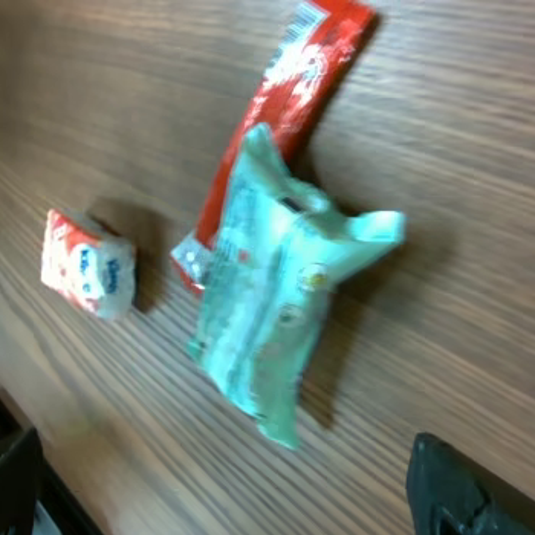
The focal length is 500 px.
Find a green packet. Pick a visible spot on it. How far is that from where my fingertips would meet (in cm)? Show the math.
Where the fingertips would meet: pixel (223, 455), depth ≈ 9.5 cm
Green packet: pixel (292, 246), depth ≈ 17.9 cm
Forward = object depth - fingertip depth = 17.9 - 9.5 = 8.4 cm
Right of the fingertips ≈ 2.5 cm
Down from the fingertips ≈ -4.4 cm
Distance = sqrt(forward^2 + right^2 + down^2) = sqrt(8.4^2 + 2.5^2 + (-4.4)^2) = 9.8 cm
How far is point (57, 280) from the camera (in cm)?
31.1
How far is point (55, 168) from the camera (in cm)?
36.4
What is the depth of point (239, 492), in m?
0.274
